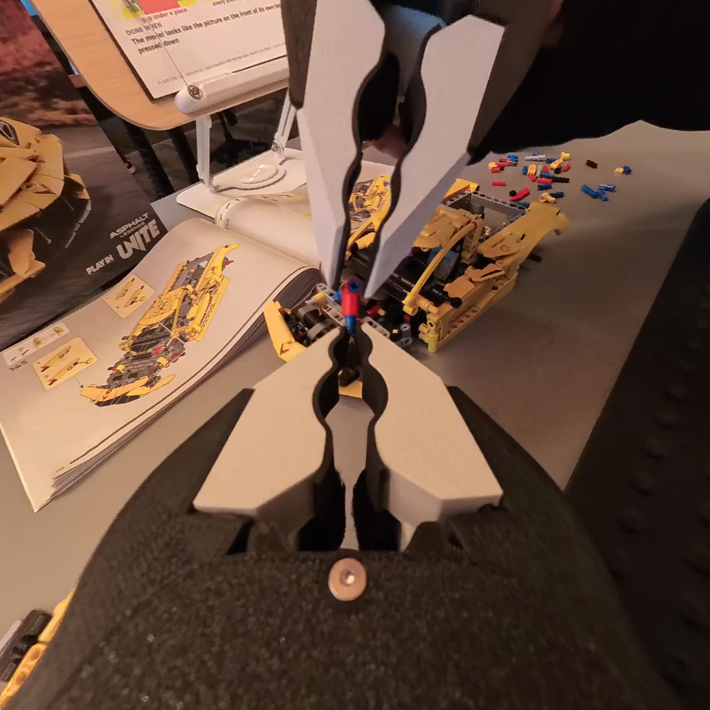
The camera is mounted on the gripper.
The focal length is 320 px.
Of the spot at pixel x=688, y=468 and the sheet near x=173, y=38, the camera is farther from the sheet near x=173, y=38.
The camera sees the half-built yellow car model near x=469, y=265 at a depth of 242 mm.
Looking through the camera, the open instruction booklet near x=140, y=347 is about 284 mm away.
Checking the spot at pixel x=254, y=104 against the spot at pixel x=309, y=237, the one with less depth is the spot at pixel x=309, y=237.
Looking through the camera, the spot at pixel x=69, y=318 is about 324 mm away.
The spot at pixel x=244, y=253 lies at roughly 315 mm from the camera.
